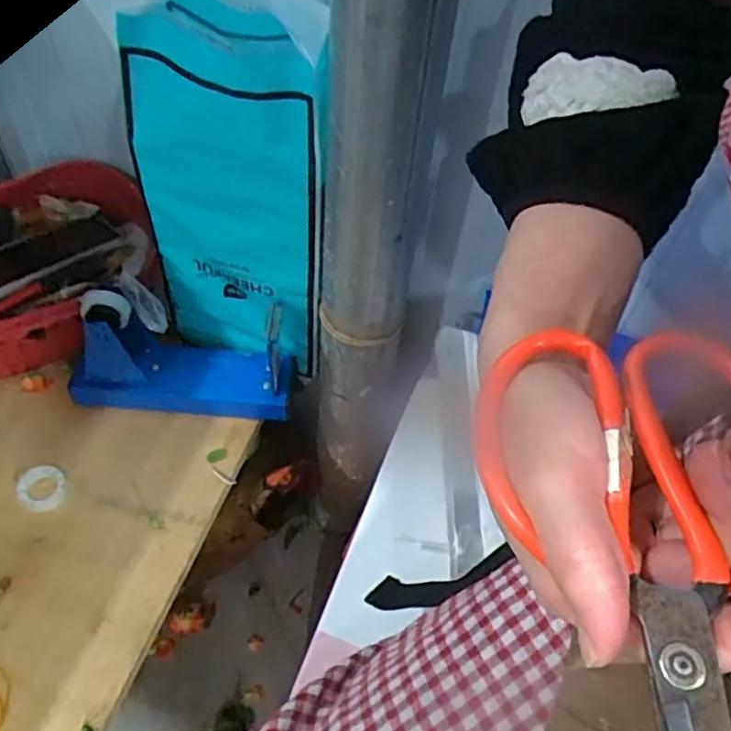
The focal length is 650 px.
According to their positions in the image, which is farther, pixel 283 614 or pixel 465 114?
pixel 283 614

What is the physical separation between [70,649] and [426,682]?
31.5 cm

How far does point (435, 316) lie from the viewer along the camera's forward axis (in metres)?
0.660

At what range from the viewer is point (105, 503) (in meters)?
0.574

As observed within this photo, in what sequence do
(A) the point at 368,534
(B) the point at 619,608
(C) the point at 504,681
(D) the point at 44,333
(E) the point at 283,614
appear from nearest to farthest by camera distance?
(B) the point at 619,608 → (C) the point at 504,681 → (A) the point at 368,534 → (D) the point at 44,333 → (E) the point at 283,614

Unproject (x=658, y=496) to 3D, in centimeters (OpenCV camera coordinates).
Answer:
(10.9, 4.9, 24.1)

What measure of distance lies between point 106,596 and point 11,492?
132mm

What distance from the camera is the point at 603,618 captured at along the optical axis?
179 mm

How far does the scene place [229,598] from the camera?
84.8 centimetres

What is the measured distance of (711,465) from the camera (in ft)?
0.646

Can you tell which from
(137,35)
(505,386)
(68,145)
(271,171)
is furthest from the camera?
(68,145)

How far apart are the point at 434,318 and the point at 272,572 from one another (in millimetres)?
435

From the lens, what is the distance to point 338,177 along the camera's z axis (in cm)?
44.7

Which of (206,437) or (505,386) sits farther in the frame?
(206,437)

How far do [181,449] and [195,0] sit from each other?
373mm

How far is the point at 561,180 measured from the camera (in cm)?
26.4

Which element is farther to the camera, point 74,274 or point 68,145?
point 68,145

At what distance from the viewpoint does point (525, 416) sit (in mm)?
220

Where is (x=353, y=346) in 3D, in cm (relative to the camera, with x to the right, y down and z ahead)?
(-1.1, -1.7, 56.9)

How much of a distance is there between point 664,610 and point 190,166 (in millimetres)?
423

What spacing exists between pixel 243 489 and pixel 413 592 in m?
0.381

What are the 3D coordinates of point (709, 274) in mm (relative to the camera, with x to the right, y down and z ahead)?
(281, -75, 522)

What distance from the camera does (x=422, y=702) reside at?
315 mm
